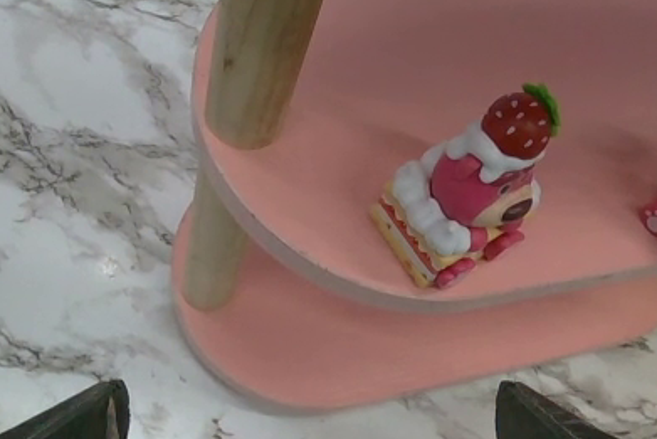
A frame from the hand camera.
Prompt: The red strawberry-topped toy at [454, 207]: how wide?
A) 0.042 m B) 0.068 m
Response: B

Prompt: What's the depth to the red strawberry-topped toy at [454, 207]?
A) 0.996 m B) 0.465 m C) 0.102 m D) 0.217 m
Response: D

